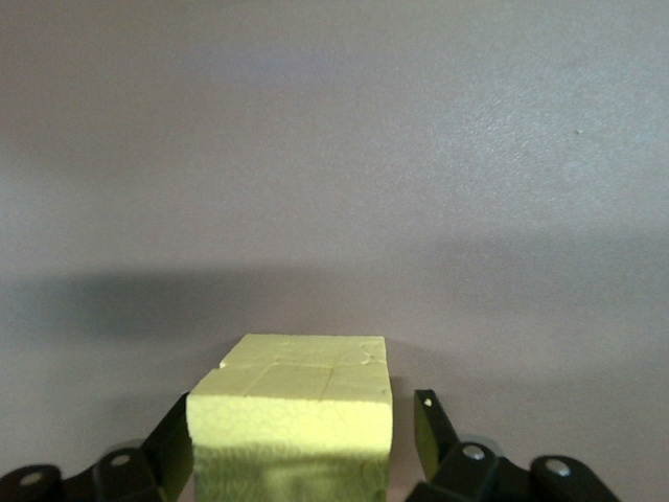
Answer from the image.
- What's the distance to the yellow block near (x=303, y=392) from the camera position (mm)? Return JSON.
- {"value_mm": 113}
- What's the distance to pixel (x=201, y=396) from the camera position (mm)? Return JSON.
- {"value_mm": 111}
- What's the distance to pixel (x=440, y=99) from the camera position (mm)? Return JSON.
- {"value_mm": 161}
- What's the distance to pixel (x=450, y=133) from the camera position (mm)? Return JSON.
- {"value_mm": 162}
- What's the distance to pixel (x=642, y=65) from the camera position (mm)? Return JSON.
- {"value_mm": 155}
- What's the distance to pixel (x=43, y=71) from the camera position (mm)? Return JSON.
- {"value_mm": 172}
